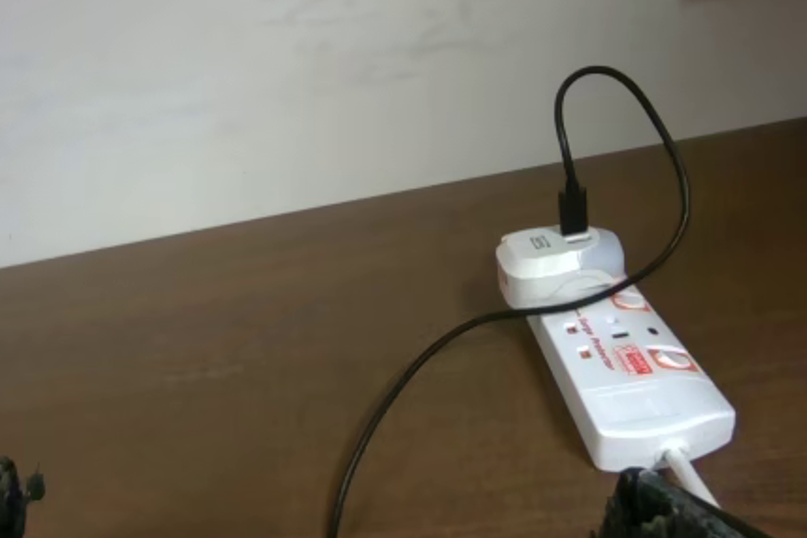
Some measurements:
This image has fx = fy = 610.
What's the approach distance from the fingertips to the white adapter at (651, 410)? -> 16.1 centimetres
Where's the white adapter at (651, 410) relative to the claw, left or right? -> Right
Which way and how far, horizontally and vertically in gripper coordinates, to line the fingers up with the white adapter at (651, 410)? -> Right: 15.3 centimetres / down: 10.7 centimetres
